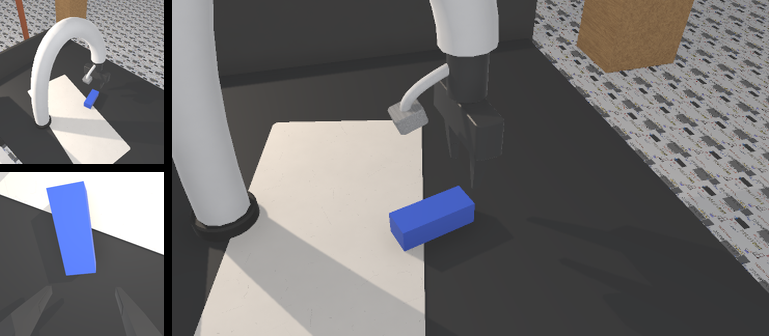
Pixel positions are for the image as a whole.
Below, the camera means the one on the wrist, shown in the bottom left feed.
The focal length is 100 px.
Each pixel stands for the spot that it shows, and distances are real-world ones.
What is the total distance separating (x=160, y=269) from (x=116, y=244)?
9.2 centimetres

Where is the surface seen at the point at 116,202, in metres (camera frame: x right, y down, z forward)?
(0.052, -0.077, 0.145)

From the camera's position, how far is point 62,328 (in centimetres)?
24.0

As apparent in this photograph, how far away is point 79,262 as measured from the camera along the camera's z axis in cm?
14.1

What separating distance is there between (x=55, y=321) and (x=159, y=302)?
0.742 feet

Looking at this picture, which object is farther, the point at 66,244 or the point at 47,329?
the point at 47,329

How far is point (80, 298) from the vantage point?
0.684 feet

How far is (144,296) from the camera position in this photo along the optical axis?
187 mm

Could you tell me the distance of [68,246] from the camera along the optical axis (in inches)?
5.38

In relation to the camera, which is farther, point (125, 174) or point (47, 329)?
point (47, 329)

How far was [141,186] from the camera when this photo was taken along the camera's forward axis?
13.4cm

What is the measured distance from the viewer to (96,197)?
147mm

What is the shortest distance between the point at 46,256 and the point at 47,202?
0.297ft

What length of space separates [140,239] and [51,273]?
0.565 feet

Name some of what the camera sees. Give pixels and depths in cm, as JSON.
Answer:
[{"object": "block", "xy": [73, 227], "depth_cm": 12.8}]

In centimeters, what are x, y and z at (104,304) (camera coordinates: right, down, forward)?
(4.6, 10.5, 20.5)

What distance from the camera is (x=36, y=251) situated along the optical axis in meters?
0.190
